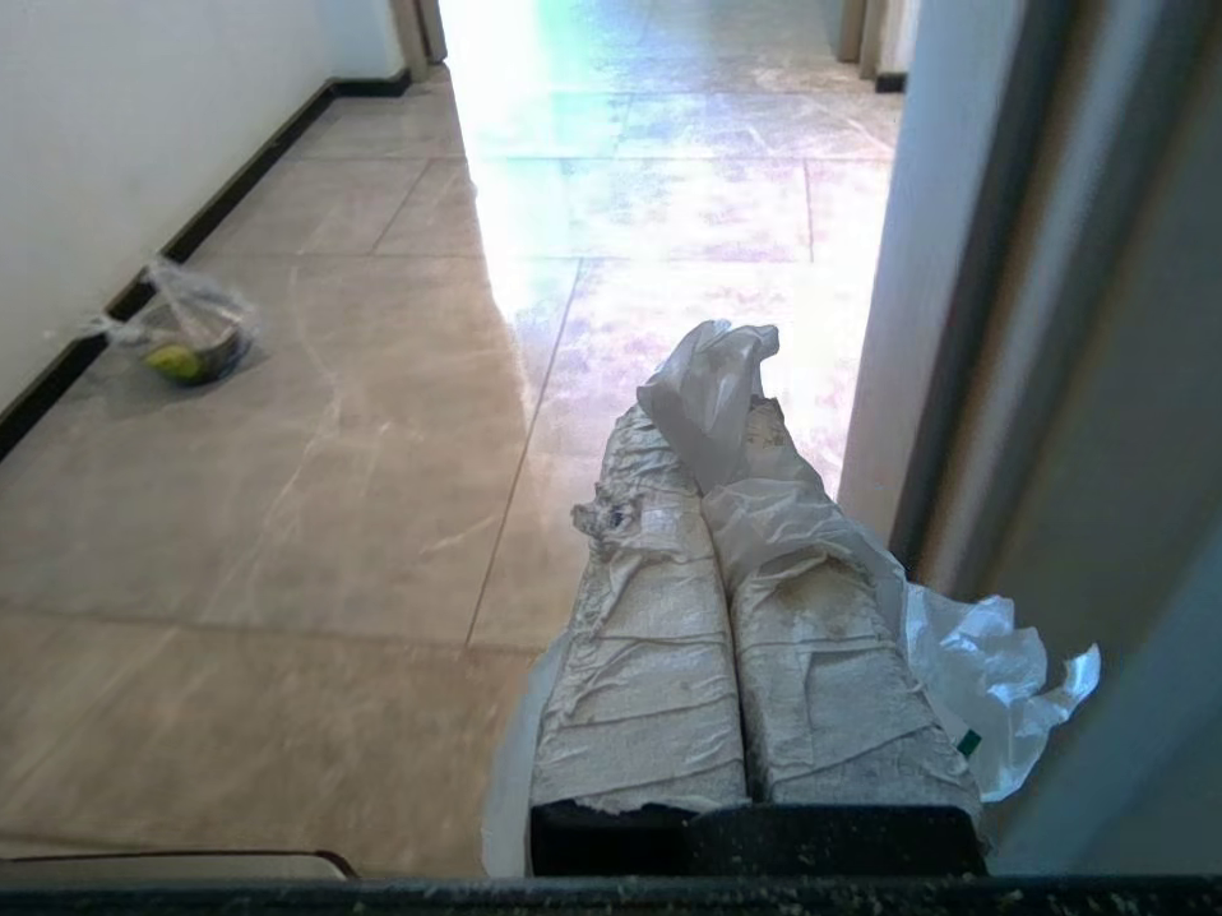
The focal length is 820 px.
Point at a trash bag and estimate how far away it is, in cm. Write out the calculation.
Pixel: (197, 327)
Opposite edges: (151, 367), (203, 274)
Apparent size = √((203 - 151)² + (367 - 274)²) = 107 px
Physical size ≈ 17.4 cm
Distance from the camera = focal length × physical size / apparent size = 820 × 17.4 / 107 = 133.3 cm
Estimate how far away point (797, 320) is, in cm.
137.6
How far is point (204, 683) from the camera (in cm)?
94.1
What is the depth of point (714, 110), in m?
2.00
